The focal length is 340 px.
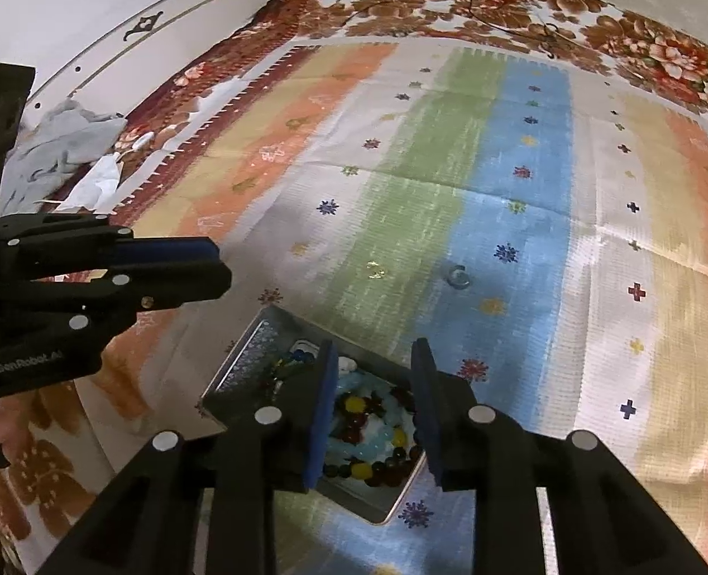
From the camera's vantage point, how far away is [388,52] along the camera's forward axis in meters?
0.555

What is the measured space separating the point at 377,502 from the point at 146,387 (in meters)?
0.242

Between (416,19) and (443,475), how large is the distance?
2.984ft

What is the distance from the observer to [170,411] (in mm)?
272

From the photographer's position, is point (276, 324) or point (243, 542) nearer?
point (243, 542)

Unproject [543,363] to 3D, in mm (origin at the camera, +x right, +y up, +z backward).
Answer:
(147, -61, -235)

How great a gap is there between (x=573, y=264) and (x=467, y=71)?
0.407 metres

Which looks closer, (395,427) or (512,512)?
(512,512)

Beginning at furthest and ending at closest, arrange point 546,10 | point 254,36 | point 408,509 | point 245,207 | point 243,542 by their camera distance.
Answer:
point 254,36
point 546,10
point 245,207
point 408,509
point 243,542

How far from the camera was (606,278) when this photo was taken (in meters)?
0.259

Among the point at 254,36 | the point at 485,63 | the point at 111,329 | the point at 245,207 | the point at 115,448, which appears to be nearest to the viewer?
the point at 111,329

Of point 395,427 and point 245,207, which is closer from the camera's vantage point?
point 395,427

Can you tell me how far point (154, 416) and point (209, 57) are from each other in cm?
91.2

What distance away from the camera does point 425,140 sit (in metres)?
0.394

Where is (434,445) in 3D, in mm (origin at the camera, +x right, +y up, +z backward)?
(20, -41, -80)

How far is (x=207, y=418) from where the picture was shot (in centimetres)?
26.3

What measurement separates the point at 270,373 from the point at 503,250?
0.759ft

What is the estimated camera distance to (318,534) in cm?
20.6

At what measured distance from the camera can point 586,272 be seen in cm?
26.6

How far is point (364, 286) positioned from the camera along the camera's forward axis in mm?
310

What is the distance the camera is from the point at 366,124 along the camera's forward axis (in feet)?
1.418

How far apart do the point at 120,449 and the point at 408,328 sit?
12.29 inches

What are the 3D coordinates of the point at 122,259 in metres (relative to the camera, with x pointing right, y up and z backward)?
(-0.105, 0.011, -0.129)
